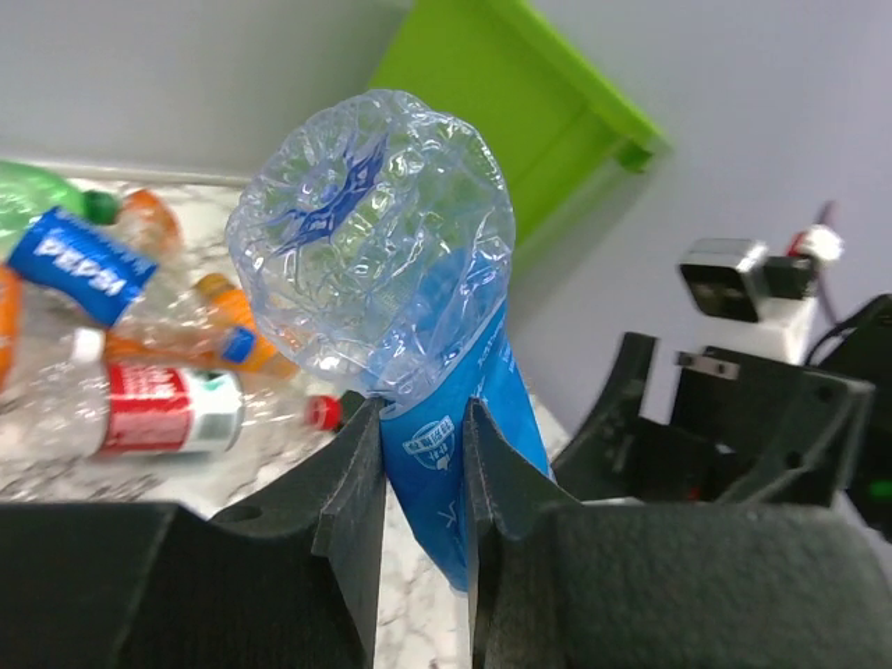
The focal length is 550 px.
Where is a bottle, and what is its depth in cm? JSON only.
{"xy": [126, 291], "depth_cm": 38.8}
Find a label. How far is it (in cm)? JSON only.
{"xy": [63, 254], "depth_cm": 36.9}
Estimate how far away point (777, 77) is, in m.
0.65
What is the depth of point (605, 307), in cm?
80.5
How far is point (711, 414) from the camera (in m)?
0.30
